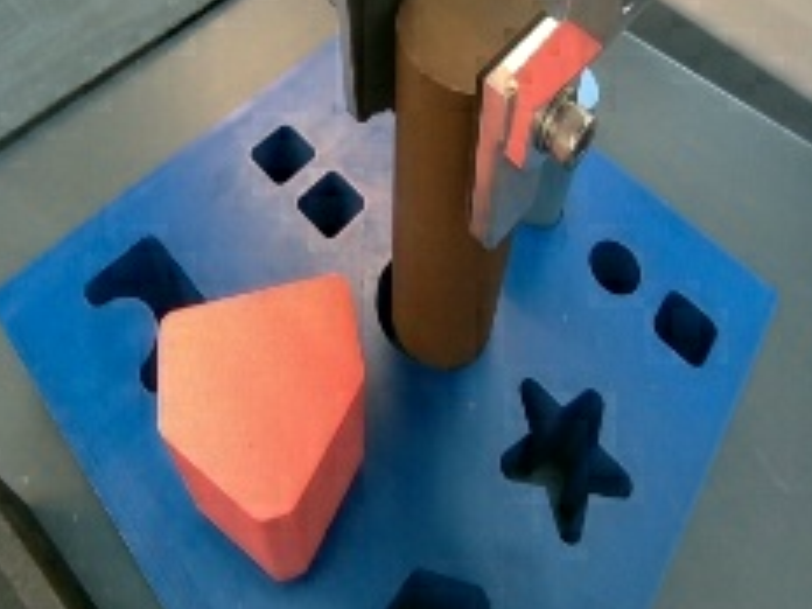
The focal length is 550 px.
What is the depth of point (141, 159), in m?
0.31
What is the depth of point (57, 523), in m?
0.21
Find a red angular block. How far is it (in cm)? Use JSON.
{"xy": [260, 393], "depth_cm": 14.0}
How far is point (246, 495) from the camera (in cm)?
12.8
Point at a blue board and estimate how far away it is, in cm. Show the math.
Pixel: (670, 351)
Edges: (33, 266), (678, 538)
Size in pixels = sqrt((678 - 33)**2 + (538 - 266)**2) = 700 px
True size ~ 24.9 cm
Distance = focal length * true size / size in pixels = 550 * 24.9 / 700 = 19.6 cm
